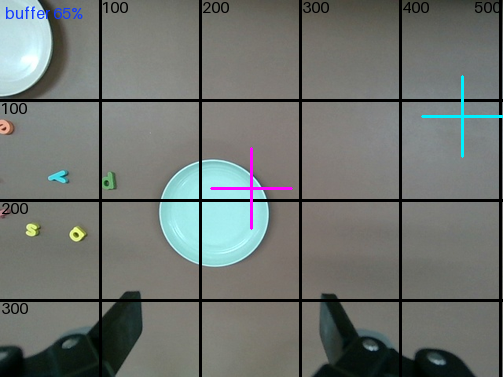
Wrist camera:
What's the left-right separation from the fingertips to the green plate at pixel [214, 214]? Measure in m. Left by 0.059 m
